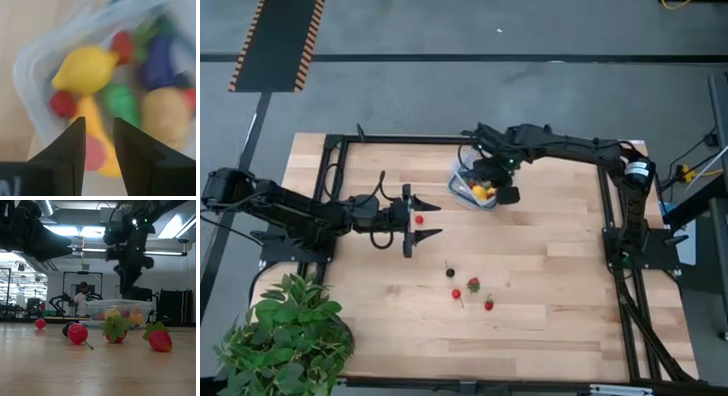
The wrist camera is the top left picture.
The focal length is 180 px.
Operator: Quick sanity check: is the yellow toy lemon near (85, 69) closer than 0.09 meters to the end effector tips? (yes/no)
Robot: yes
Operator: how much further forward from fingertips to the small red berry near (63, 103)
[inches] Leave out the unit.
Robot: 2
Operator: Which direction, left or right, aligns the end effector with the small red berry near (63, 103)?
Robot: left
